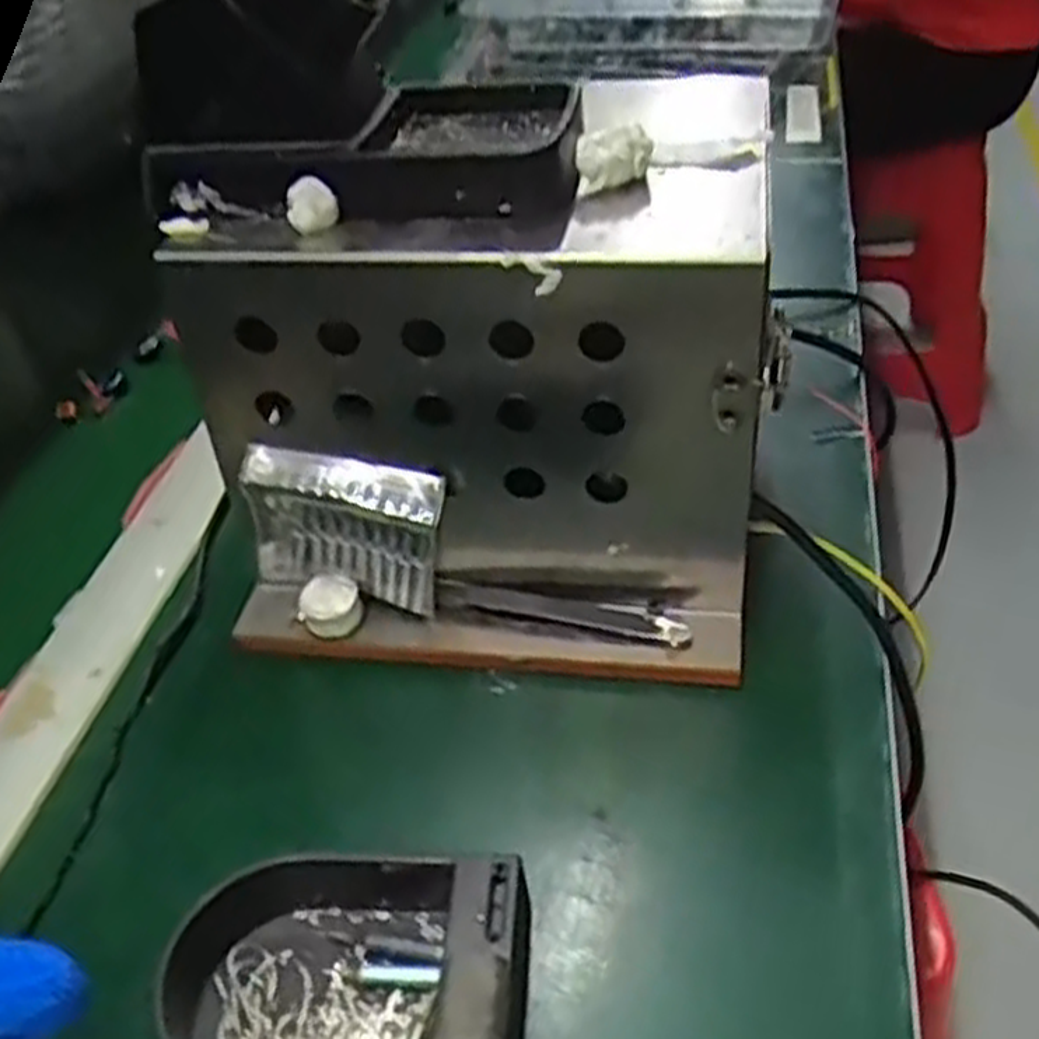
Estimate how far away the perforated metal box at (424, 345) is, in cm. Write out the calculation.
Endpoints: (156, 256), (768, 256)
True span ~ 24.3 cm
Apparent span = 768 - 156 = 612 px
Focal length ~ 1100 px
Depth = focal length * true span / apparent span = 1100 * 24.3 / 612 = 43.7 cm
